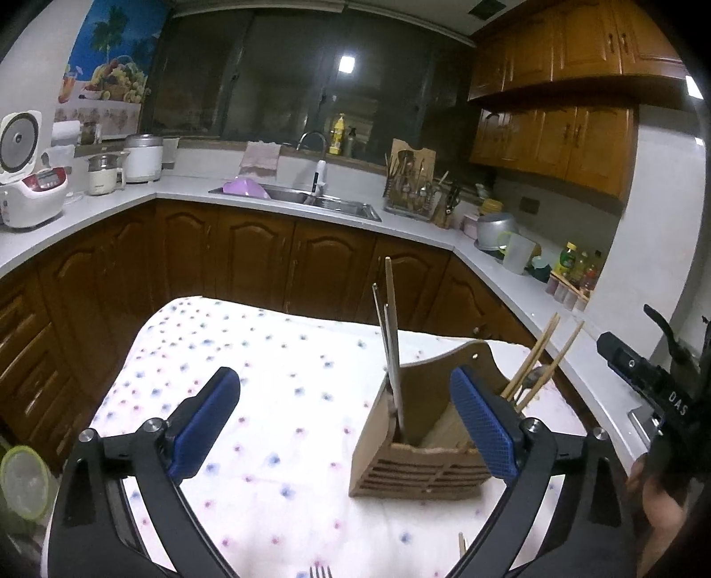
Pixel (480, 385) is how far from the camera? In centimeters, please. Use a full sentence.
Looking through the camera, pixel (480, 385) is about 9 centimeters away.
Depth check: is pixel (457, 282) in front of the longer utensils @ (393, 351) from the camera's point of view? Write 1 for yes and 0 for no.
0
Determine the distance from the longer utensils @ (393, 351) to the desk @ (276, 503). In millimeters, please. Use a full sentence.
The desk @ (276, 503) lies at a distance from the longer utensils @ (393, 351) of about 196 millimeters.
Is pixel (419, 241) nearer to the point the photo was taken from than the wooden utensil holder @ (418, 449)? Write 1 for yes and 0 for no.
0
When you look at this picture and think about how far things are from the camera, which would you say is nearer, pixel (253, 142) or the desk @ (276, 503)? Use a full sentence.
Of pixel (253, 142) and the desk @ (276, 503), the one in front from the camera's view is the desk @ (276, 503).
